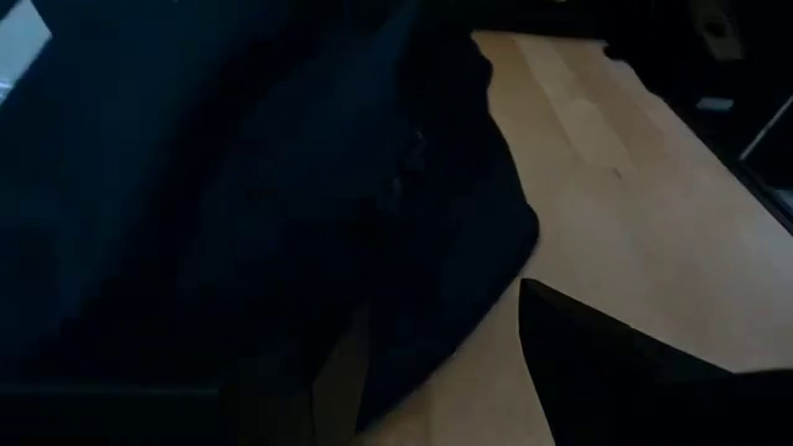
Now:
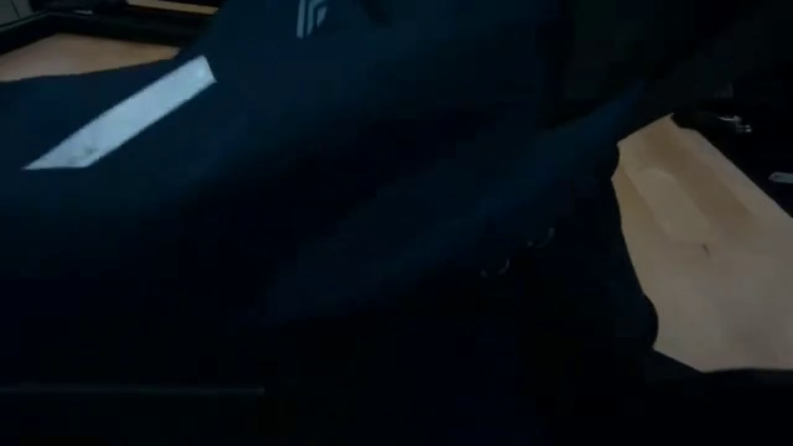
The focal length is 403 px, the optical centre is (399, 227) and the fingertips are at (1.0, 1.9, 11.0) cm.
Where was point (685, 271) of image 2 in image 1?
[595, 195]
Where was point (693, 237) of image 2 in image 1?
[606, 162]
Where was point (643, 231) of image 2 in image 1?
[551, 154]
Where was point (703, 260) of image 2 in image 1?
[612, 184]
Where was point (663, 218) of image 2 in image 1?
[581, 147]
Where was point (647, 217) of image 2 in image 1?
[566, 146]
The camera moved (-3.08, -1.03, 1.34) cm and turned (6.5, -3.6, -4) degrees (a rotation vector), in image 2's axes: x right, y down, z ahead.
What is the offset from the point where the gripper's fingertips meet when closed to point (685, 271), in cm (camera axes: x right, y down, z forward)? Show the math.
Match in image 1: (595, 195)
Lens distortion: small
With the camera's turn undone = (595, 195) rotated by (-6.5, 3.6, 4) degrees = (627, 256)
Parallax in x = 627 - 685 = -58 px
Pixels from centre = 627 - 399 = 228 px
Depth = (focal length * move right - pixels from centre * move ahead) / parallax = (403 * (-3.08) - 228 * 1.34) / (-58) = (-1241.24 - 305.52) / (-58) = -1546.76 / (-58) = 26.7 cm
Right of the camera ≈ 19.2 cm
Down from the camera ≈ 3.0 cm
From the fingertips = (right, down, depth) - fingertips = (19.2, 3.0, 26.7) - (1.0, 1.9, 11.0) = (18.2, 1.1, 15.7) cm
Between the fingers? no
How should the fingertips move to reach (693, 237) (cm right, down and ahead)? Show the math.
Match in image 1: (606, 162)
Lens distortion: small
With the camera's turn undone = (606, 162) rotated by (-6.5, 3.6, 4) degrees = (639, 223)
Parallax in x = 639 - 693 = -54 px
Pixels from centre = 639 - 399 = 240 px
Depth = (focal length * move right - pixels from centre * move ahead) / parallax = (403 * (-3.08) - 240 * 1.34) / (-54) = (-1241.24 - 321.6) / (-54) = -1562.84 / (-54) = 28.9 cm
Right of the camera ≈ 21.3 cm
Down from the camera ≈ 0.7 cm
From the fingertips = (right, down, depth) - fingertips = (21.3, 0.7, 28.9) - (1.0, 1.9, 11.0) = (20.3, -1.2, 17.9) cm
Between the fingers? no
